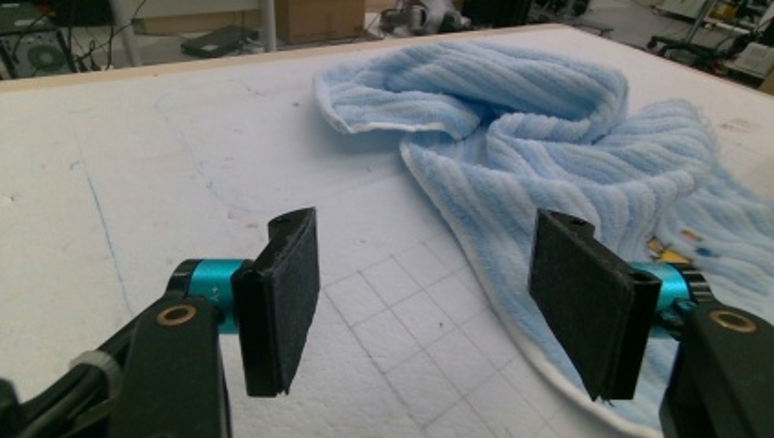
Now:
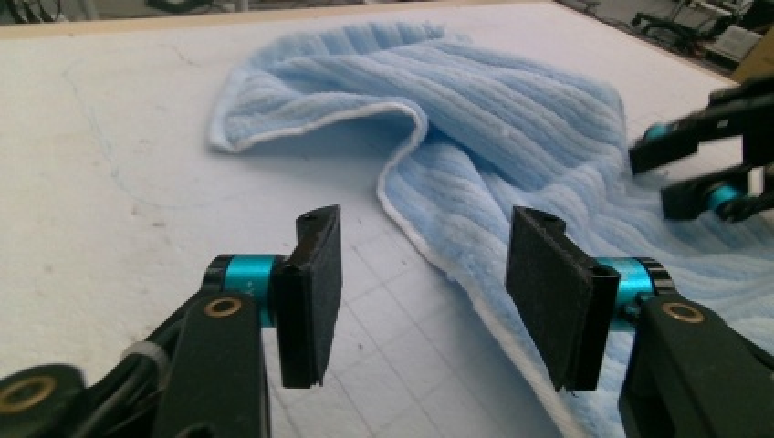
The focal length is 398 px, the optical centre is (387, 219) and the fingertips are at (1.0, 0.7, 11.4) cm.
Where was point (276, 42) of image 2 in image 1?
[335, 68]
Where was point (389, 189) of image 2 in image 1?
[446, 193]
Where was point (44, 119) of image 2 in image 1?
[145, 143]
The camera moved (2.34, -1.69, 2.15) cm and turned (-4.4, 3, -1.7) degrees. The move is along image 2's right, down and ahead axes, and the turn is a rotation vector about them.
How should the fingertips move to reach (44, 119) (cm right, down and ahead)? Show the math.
Same point in image 1: (145, 143)
Lens distortion: small
Without the rotation = (145, 143) rotated by (4.4, -3, 1.7) degrees = (113, 100)
Shift in x = 113 − 44 = 69 px
Pixels from centre = 113 − 387 = -274 px
Depth = (focal length × move right − pixels from centre × move ahead) / shift = (398 × 2.34 − (-274) × 2.15) / 69 = (931.32 − (-589.1)) / 69 = 1520.42 / 69 = 22.0 cm
Right of the camera ≈ -19.2 cm
Down from the camera ≈ -5.6 cm
Offset = (right, down, depth) − fingertips = (-19.2, -5.6, 22.0) − (1.0, 0.7, 11.4) = (-20.2, -6.3, 10.6) cm
Between the fingers? no
